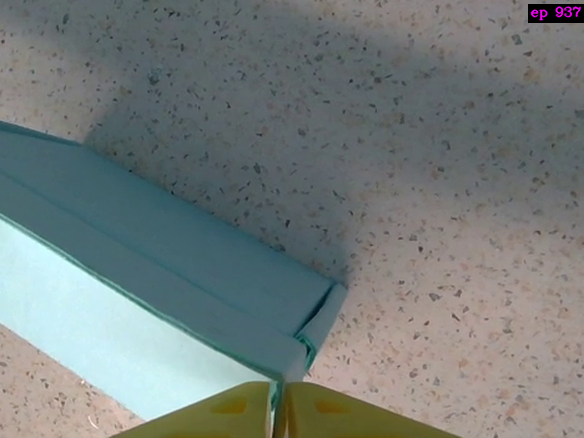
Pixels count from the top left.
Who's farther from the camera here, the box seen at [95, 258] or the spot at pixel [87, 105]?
spot at pixel [87, 105]
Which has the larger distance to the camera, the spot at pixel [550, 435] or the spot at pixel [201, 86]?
spot at pixel [201, 86]
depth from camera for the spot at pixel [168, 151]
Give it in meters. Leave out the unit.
0.240
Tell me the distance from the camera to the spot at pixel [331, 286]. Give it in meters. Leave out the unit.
0.212
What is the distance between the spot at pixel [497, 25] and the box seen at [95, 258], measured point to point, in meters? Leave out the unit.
0.188
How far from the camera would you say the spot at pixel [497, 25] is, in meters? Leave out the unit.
0.211
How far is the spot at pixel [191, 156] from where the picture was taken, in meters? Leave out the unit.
0.237
